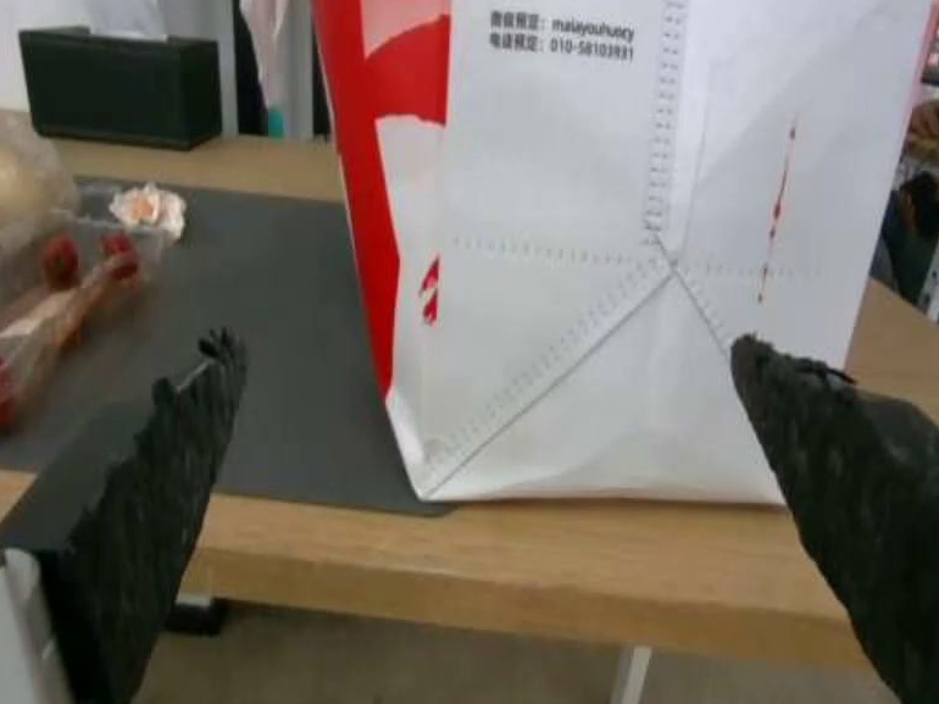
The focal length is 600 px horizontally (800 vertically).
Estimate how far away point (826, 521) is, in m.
0.096
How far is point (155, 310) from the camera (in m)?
0.410
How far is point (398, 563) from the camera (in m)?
0.257
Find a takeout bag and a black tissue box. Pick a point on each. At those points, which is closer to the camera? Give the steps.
Takeout bag: pixel (640, 222), depth ≈ 24.6 cm
Black tissue box: pixel (121, 86), depth ≈ 74.9 cm
Depths: 24.6 < 74.9
Answer: takeout bag
